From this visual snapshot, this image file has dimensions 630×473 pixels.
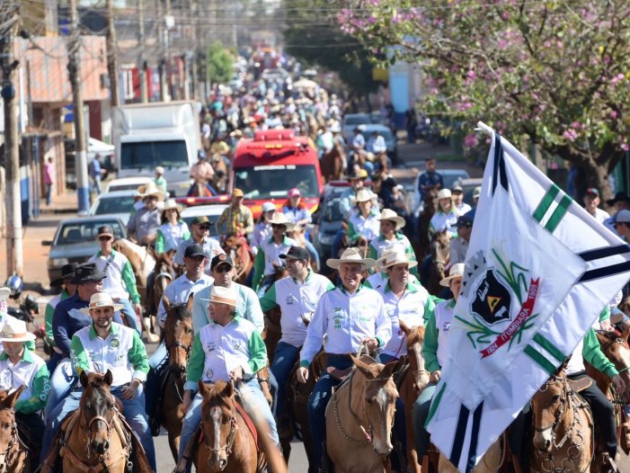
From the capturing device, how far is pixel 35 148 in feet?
147

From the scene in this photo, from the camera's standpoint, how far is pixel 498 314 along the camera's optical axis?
869cm

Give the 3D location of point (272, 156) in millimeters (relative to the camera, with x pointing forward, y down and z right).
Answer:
(27357, -1653, -868)

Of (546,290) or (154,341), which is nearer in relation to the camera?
(546,290)

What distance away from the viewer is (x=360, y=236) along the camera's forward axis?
65.1 feet

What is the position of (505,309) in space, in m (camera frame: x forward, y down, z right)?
(8.67, 0.48, 1.24)

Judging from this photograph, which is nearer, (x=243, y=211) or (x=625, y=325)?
(x=625, y=325)

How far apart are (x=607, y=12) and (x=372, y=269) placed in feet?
19.1

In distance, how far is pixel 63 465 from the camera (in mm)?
10494

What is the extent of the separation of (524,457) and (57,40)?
36243mm

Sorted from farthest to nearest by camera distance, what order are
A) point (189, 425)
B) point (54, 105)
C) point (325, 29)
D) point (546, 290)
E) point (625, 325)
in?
point (325, 29) → point (54, 105) → point (625, 325) → point (189, 425) → point (546, 290)

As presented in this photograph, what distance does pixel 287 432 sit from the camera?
12.6 meters

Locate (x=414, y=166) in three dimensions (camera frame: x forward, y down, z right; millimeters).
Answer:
(52668, -2754, 3945)

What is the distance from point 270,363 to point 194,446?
495 centimetres

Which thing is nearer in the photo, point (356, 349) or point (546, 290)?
point (546, 290)

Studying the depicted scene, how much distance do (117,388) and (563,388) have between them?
3754 mm

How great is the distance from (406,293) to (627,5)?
9.78 metres

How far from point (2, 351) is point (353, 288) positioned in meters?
3.16

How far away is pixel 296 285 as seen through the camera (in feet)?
44.3

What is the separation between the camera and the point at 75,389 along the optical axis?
11.4 m

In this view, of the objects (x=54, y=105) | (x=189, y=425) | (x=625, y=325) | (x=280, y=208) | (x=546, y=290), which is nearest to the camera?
(x=546, y=290)

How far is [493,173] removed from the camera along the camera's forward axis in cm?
903

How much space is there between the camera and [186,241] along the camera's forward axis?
17.8 metres
